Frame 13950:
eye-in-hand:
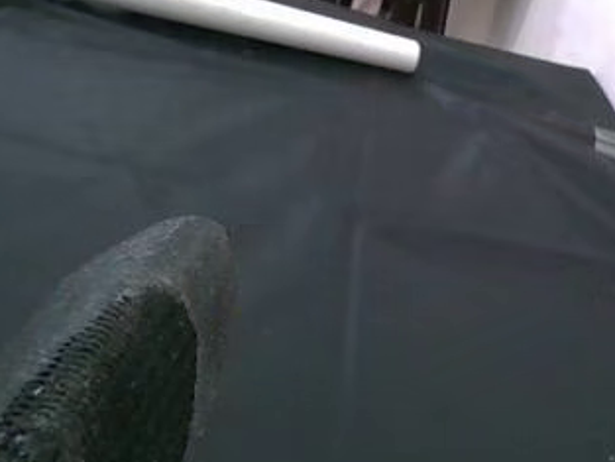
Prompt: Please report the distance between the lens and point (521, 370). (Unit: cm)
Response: 33.1 cm.

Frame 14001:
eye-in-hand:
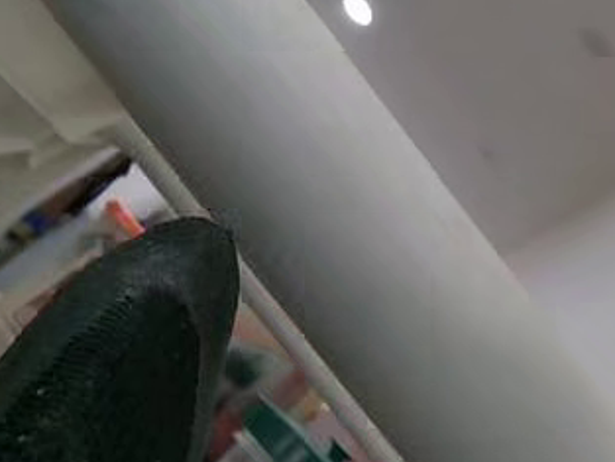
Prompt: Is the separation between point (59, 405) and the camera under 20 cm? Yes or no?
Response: Yes.

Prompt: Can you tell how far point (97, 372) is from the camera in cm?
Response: 7.3 cm.

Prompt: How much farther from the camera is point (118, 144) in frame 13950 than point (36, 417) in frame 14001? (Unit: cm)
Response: 35.8 cm.

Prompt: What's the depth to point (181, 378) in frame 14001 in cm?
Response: 8.6 cm.

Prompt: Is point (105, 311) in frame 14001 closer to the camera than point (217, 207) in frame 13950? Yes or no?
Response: Yes.

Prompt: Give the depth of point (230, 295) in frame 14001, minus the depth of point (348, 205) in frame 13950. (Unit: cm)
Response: -31.3 cm.

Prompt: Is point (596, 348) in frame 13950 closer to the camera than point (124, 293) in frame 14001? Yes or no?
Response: No.

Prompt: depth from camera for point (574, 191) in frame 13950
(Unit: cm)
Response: 49.1 cm.

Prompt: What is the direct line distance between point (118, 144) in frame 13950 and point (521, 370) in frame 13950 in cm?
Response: 23.3 cm.

